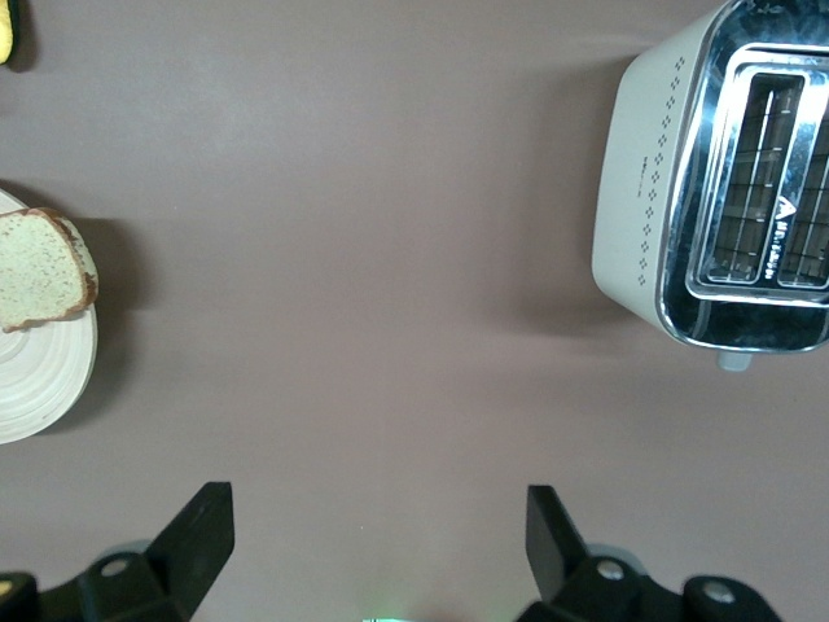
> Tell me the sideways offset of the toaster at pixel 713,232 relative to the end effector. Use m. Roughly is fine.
right by 0.22
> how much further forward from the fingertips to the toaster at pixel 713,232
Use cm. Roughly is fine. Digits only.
20
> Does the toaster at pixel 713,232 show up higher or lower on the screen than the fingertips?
higher
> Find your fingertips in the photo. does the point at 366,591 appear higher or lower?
lower
